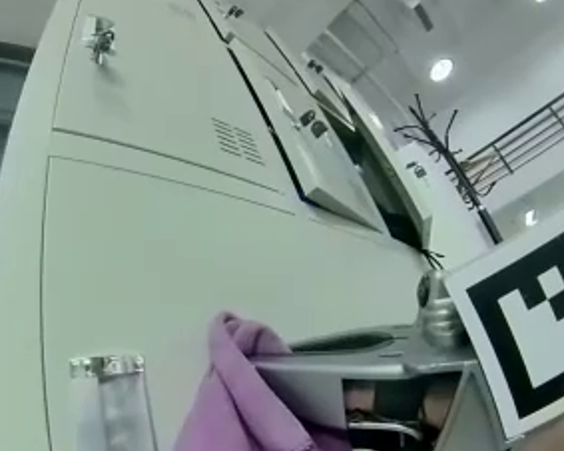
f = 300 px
At which pixel can you see the cloth, and how far away, in mm?
(256, 416), 135 millimetres
So is the lockers at (158, 276) further from the camera than 100 millimetres, would you say?
yes
Can you tell me whether point (278, 350) or point (289, 128) is closer to the camera? Use a full sentence.
Of point (278, 350) and point (289, 128), the one in front from the camera's view is point (278, 350).
i need the depth for point (433, 100)
Use a full sentence.
The range from the camera to point (433, 100) is 5290 millimetres.
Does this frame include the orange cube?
no
